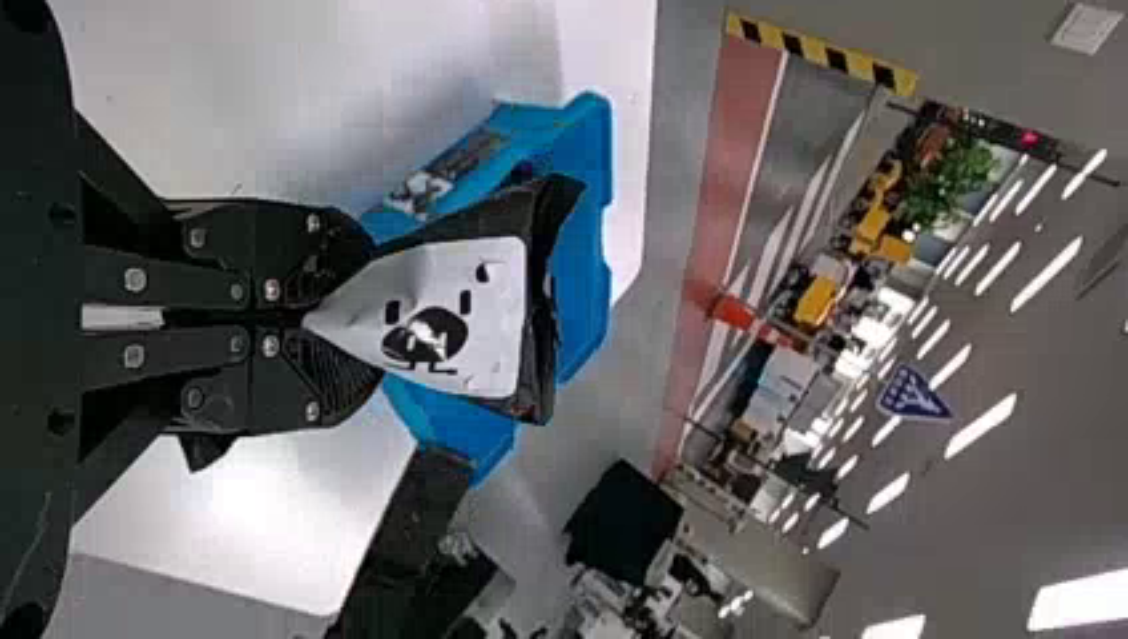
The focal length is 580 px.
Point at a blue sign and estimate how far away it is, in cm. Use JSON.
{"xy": [911, 400], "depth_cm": 434.3}
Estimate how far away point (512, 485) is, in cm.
329.9
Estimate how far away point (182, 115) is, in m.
0.261
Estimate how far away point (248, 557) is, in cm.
45.2
